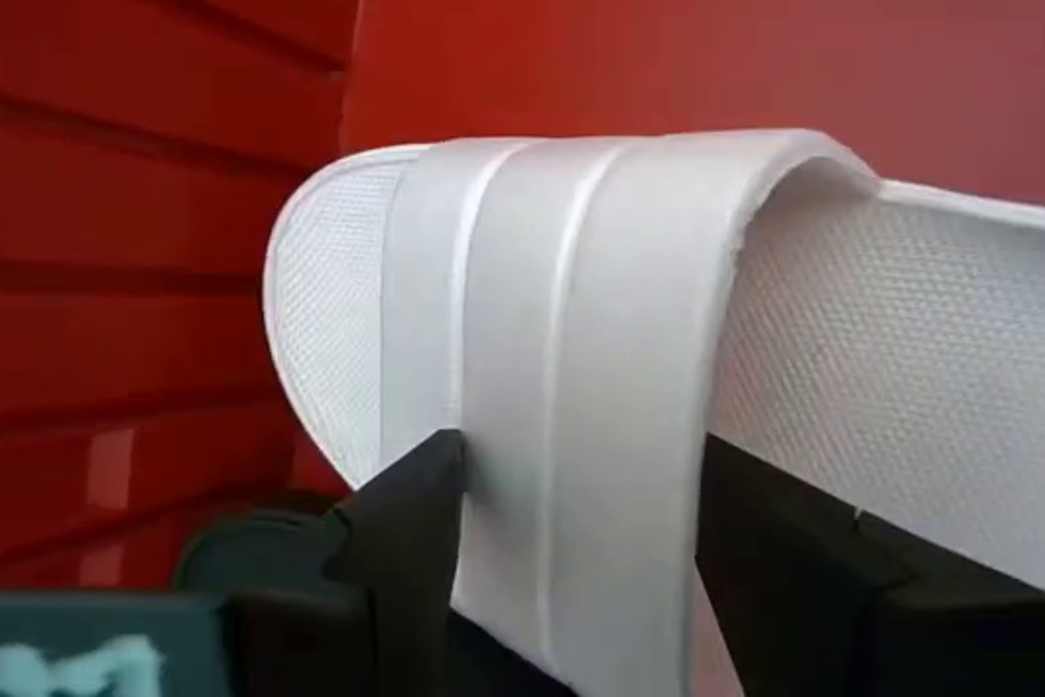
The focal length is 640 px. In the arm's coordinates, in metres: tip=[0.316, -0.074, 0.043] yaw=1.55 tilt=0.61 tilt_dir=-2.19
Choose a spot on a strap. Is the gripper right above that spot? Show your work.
Strap: pixel (526, 479)
Going straight down, the gripper lands at: (570, 459)
Error right in the image ~ -0.006 m
Error up in the image ~ -0.003 m
Image right, in the arm's axes = (cos(yaw), sin(yaw)) = (cos(1.55), sin(1.55)) = (0.021, 1.000)
Image up, in the arm's axes = (-sin(yaw), cos(yaw)) = (-1.000, 0.021)
Move = error right * image right + error up * image up = -0.006 * (0.021, 1.000) + (-0.003) * (-1.000, 0.021) = (0.003, -0.006) m
Target = tip + move = (0.316, -0.074) + (0.003, -0.006) = (0.319, -0.080) m
Distance to move = sqrt(0.003**2 + (-0.006)**2) = 0.007 m
Lined up (within 0.02 m)? 0.007 < 0.02, so yes
